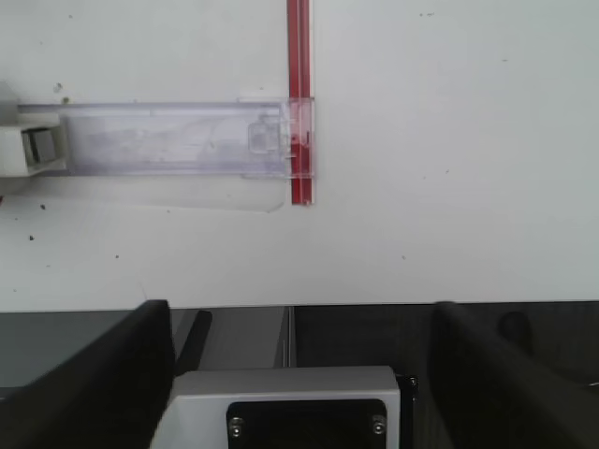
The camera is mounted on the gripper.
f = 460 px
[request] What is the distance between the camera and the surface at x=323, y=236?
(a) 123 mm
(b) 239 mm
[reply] (b)
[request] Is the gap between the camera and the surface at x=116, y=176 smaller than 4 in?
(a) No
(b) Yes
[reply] (a)
